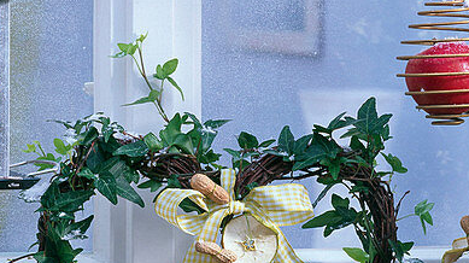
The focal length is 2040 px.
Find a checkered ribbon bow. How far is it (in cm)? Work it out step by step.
Location: (212, 224)
Edges: (187, 252), (311, 214)
Size in pixels = sqrt((311 - 187)**2 + (252 - 214)**2) = 130 px
Real size ~ 11.2 cm
Depth = focal length * real size / size in pixels = 2040 * 11.2 / 130 = 175.8 cm
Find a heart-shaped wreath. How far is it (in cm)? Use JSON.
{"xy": [251, 165], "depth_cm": 174.4}
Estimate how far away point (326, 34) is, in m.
1.875
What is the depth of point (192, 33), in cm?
183.4
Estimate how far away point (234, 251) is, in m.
1.725
